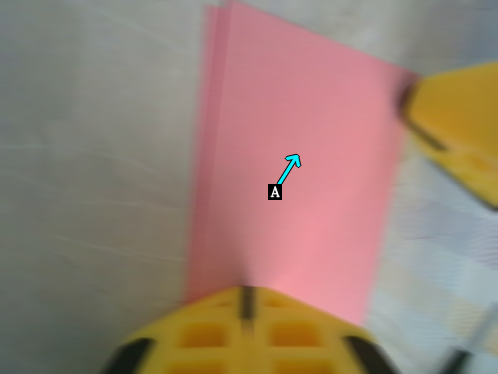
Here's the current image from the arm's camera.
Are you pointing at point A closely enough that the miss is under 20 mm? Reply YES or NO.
NO
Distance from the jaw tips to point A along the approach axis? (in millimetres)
About 17 mm.
